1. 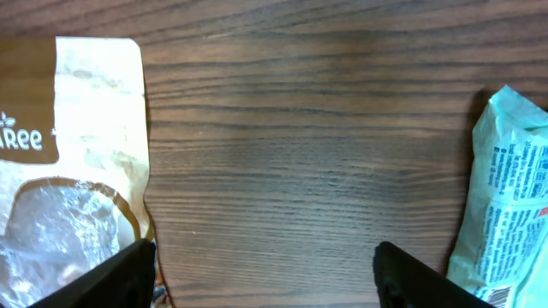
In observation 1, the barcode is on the right.
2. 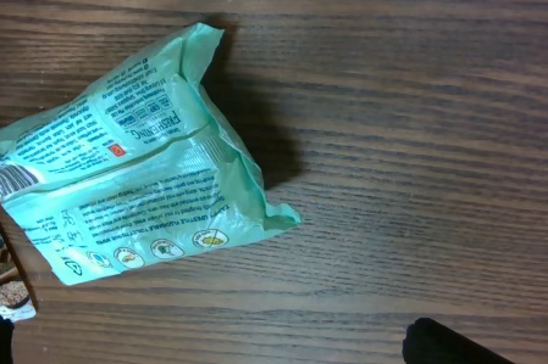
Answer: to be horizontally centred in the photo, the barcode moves right.
